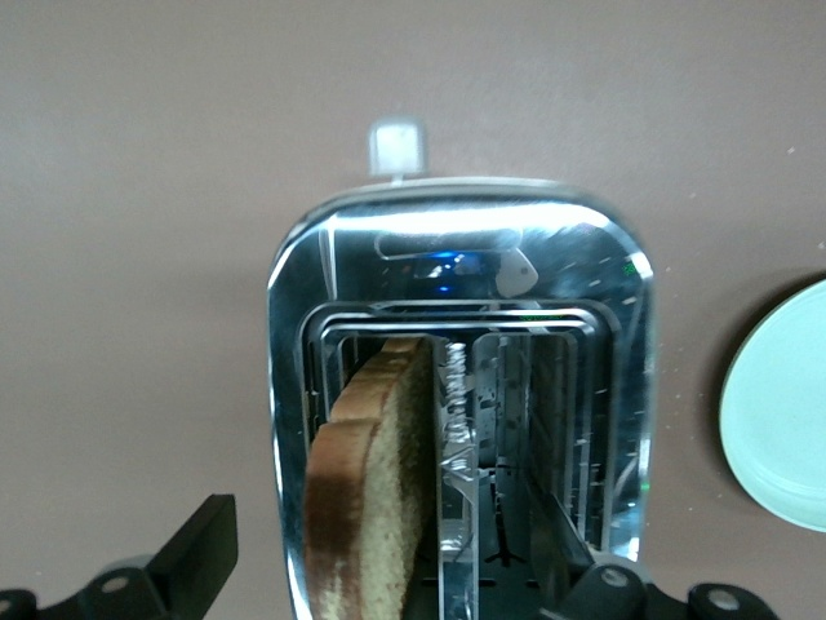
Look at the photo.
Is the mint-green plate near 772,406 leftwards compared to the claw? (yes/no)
no
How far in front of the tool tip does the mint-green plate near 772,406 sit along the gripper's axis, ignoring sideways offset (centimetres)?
20.2 centimetres
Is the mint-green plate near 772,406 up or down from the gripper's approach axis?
down
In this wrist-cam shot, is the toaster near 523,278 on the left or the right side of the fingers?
right
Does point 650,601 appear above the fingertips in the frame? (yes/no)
no
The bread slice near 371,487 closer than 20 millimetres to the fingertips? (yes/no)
yes
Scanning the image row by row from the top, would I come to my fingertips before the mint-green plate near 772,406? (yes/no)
no
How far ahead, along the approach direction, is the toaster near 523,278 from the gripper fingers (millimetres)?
24 millimetres
